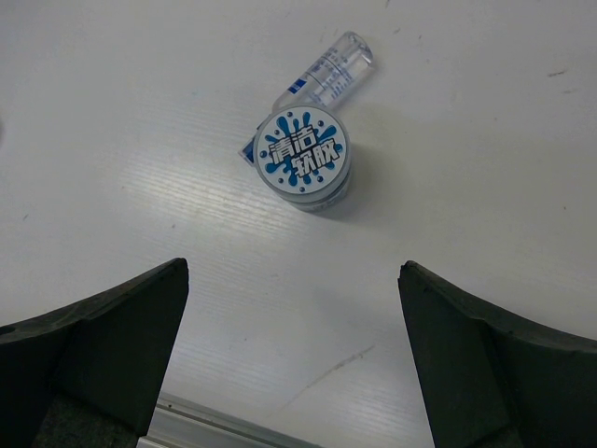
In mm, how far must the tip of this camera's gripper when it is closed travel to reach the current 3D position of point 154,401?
67

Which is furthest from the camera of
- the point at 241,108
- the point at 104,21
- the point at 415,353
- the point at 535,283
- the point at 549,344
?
the point at 104,21

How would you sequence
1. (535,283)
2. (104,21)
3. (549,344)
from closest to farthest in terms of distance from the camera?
(549,344) → (535,283) → (104,21)

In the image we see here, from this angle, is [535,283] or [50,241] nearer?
[535,283]

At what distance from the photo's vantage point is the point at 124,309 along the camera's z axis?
0.325 feet

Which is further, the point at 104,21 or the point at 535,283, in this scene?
the point at 104,21

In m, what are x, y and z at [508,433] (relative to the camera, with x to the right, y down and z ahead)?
(0.040, 0.042, 0.072)

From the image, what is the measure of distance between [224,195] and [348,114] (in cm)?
12.5

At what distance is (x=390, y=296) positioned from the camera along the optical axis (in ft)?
0.948

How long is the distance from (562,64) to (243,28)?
267mm

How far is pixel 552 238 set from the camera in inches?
10.90

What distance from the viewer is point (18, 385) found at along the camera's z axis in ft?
0.208

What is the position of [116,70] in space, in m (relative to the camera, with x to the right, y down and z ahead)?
(-0.178, -0.141, 0.338)

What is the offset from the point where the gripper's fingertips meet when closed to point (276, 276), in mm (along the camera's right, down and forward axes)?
(-19, 26, 153)

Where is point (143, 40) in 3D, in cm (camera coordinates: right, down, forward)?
(-15.2, -16.8, 33.7)

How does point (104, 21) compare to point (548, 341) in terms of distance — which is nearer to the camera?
point (548, 341)

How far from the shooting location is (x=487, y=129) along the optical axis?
29.0cm

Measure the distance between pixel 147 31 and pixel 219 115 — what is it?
112mm

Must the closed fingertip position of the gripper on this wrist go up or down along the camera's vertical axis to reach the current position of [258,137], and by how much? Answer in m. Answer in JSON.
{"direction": "up", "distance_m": 0.074}

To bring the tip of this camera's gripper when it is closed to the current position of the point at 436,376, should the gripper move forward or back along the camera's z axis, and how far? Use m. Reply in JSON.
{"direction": "back", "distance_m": 0.042}

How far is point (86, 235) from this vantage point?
328 millimetres

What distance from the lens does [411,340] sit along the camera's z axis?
13.2 cm

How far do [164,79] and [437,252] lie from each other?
28.2cm

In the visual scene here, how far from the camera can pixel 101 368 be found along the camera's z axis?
0.088 m

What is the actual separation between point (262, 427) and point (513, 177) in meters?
0.282

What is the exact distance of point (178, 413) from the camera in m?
0.304

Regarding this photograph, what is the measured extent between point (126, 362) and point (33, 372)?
0.116 feet
